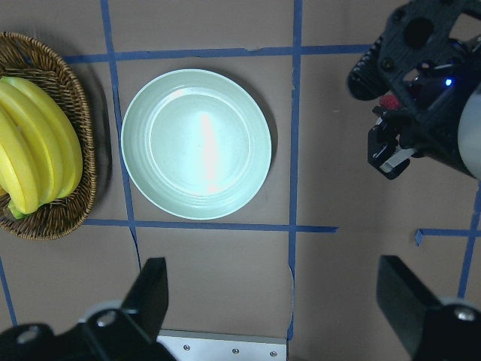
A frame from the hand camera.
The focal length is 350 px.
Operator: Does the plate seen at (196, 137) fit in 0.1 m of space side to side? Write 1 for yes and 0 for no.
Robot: 0
